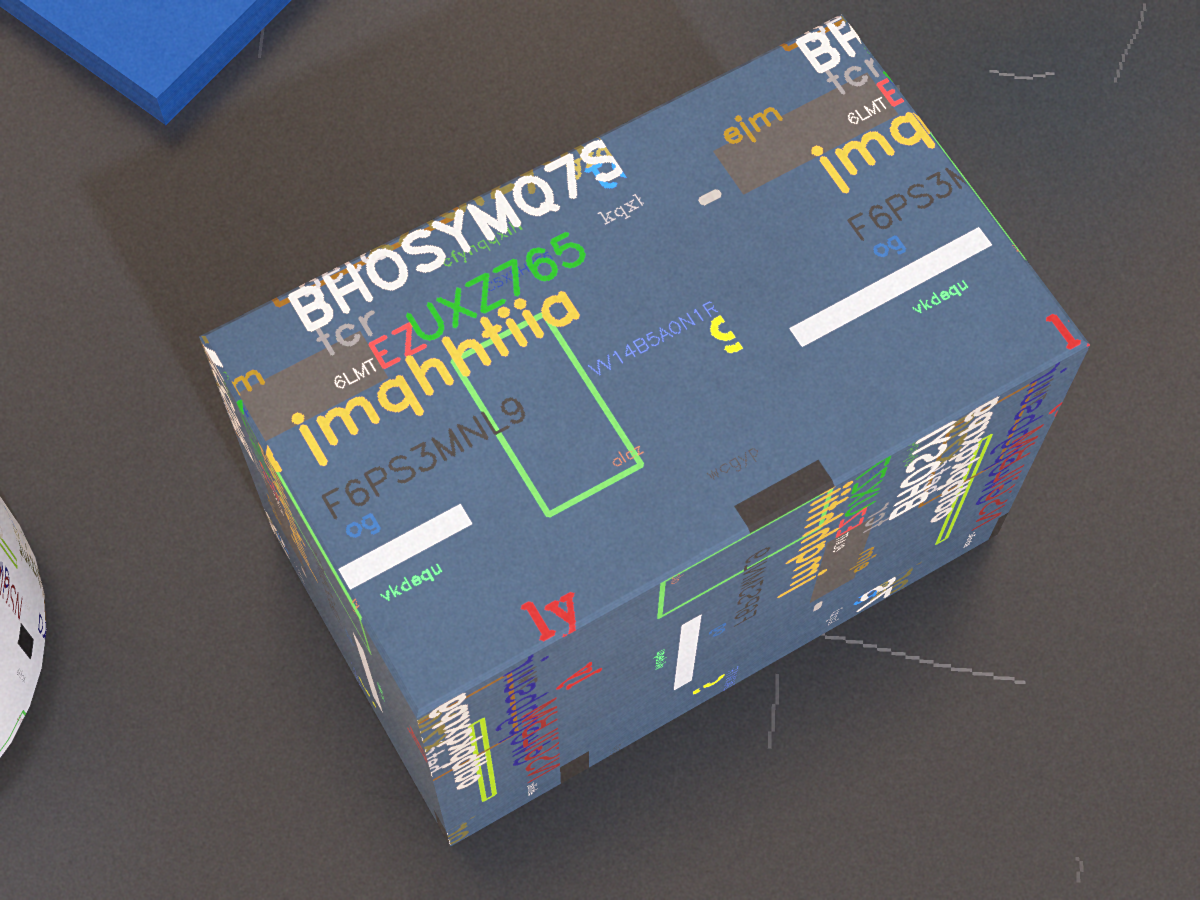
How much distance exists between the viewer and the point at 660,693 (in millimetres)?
349

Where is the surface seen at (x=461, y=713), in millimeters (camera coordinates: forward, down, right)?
(299, 37, -19)

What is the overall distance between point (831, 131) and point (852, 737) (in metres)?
0.108

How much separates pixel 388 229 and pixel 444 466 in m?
0.115

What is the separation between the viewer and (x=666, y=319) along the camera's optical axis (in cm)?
31.3

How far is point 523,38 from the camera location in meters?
0.425

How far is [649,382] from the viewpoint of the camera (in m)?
0.309

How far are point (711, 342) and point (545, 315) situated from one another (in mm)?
25

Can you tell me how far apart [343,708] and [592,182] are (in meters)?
0.107

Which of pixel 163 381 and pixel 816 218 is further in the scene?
pixel 163 381

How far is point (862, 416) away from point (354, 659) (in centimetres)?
9.7

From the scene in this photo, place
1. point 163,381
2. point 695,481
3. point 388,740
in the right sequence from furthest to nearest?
point 163,381, point 388,740, point 695,481

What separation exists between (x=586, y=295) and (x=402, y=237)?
29mm

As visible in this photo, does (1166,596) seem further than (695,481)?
Yes

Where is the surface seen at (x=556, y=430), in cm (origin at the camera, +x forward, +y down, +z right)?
(30.6, -0.3, -0.6)

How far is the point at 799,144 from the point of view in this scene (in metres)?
0.325

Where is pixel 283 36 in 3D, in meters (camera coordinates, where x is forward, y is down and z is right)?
(0.425, -0.082, -0.063)

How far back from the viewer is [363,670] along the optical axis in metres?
0.342

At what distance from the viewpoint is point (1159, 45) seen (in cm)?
42.5

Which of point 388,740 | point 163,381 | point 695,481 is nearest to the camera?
point 695,481

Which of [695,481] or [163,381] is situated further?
[163,381]

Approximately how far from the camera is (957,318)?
0.313m

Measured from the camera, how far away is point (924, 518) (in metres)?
0.345
